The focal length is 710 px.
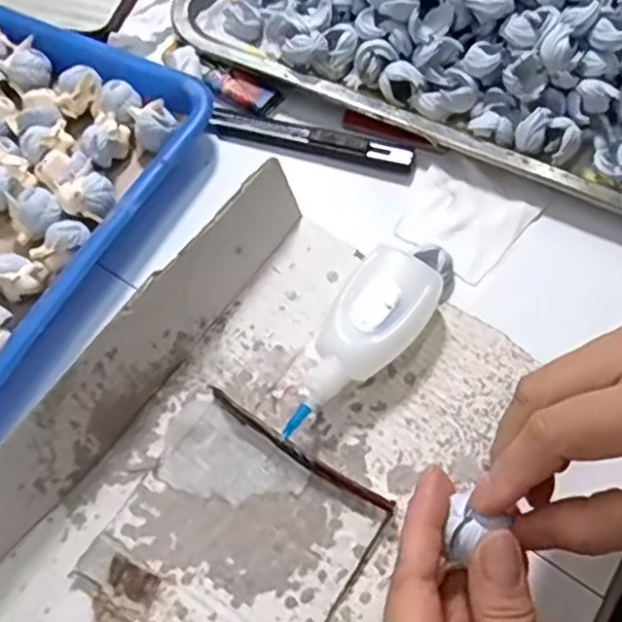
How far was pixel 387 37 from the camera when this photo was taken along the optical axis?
0.399 metres

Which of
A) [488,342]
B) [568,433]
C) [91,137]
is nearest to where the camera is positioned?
[568,433]

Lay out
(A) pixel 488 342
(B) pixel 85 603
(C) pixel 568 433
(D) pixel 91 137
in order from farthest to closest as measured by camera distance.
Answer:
(D) pixel 91 137 → (A) pixel 488 342 → (B) pixel 85 603 → (C) pixel 568 433

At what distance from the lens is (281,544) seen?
311mm

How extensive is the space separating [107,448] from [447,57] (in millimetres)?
282

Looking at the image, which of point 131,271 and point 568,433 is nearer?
point 568,433

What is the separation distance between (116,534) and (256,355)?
0.101m

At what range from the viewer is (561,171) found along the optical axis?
372 mm

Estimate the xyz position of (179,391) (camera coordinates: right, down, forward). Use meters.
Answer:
(-0.062, 0.038, 0.344)

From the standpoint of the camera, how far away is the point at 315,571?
303 mm

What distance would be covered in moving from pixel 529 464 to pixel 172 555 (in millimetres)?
161

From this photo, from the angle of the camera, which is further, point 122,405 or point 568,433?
point 122,405

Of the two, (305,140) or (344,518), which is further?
(305,140)

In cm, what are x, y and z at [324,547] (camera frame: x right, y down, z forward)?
(0.7, 10.1, 30.8)

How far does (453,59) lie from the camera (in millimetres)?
405

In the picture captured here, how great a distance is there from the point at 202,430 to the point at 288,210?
4.83 inches

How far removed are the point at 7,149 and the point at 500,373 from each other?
28.7cm

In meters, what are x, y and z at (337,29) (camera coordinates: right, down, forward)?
(0.016, -0.167, 0.416)

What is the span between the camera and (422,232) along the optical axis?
0.381 meters

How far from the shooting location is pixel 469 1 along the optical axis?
0.389 metres

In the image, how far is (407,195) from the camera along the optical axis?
1.299ft

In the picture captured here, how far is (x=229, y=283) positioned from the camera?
1.167 feet

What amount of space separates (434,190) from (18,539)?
264 millimetres
